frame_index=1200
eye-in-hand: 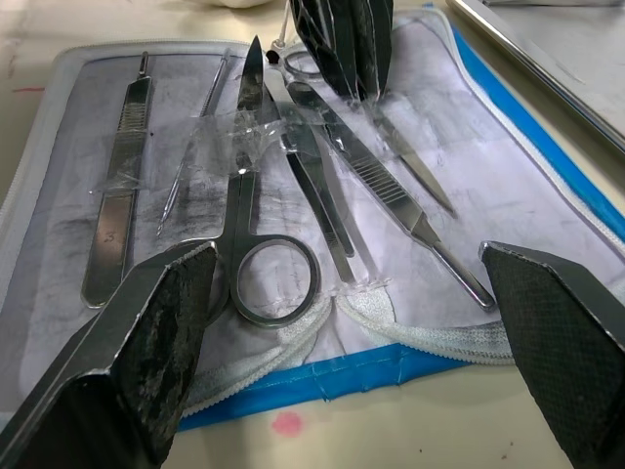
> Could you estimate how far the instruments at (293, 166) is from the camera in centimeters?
The camera is 12.5 centimeters from the instruments at (293, 166).
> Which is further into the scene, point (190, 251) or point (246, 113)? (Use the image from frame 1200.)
Farther: point (246, 113)
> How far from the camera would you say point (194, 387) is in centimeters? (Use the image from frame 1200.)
I'd estimate 8.3 centimeters.
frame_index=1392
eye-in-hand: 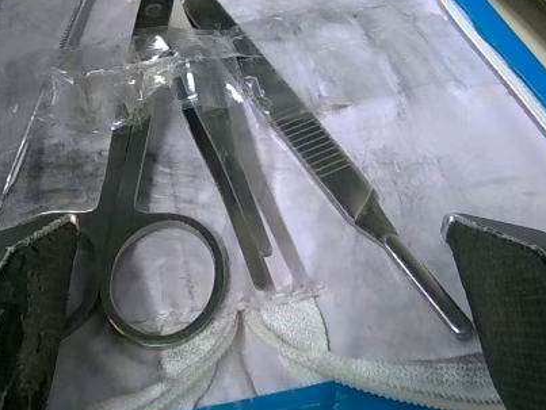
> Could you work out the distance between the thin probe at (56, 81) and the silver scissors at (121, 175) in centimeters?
Best guess: 3.6 centimeters.
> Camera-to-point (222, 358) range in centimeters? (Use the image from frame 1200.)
Close to 8.8 centimeters.
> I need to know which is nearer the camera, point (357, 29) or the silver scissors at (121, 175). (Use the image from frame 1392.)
The silver scissors at (121, 175) is closest.
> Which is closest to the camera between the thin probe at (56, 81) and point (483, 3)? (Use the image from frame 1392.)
The closer one is the thin probe at (56, 81).
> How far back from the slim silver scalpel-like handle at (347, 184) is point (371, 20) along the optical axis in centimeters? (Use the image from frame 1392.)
4.0 centimeters, approximately.
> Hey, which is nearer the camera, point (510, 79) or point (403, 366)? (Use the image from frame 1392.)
Point (403, 366), it seems.
